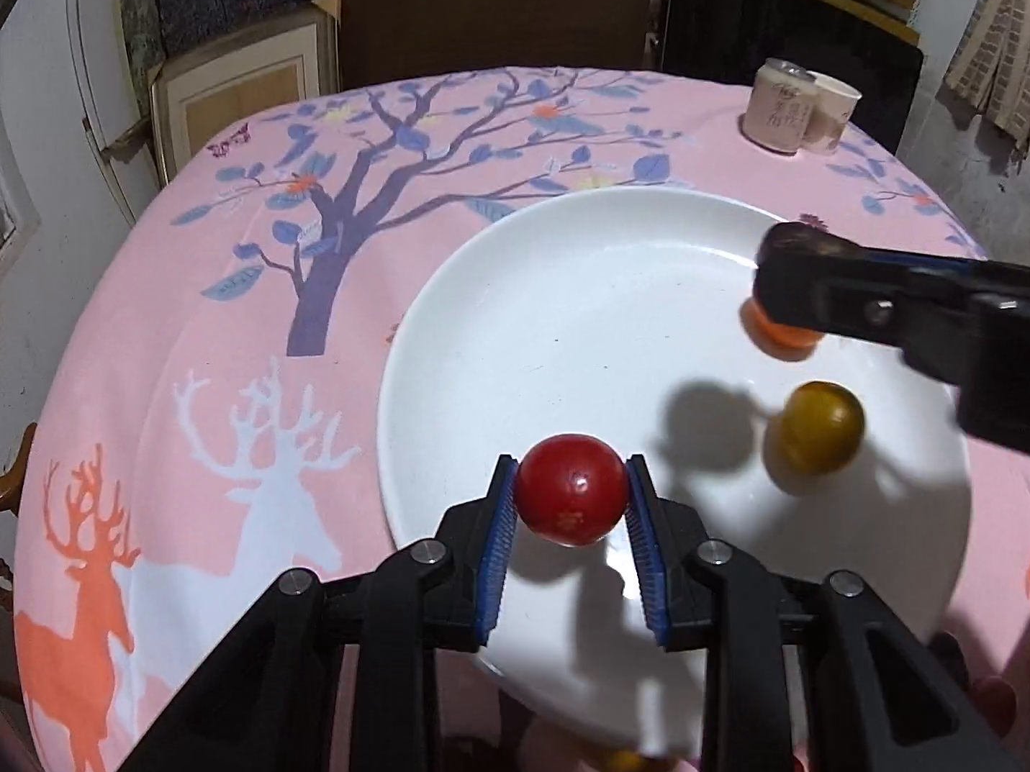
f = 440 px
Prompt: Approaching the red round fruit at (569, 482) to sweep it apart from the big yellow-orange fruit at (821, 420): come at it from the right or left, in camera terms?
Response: right

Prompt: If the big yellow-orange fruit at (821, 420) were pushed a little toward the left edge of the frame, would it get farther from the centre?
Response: no

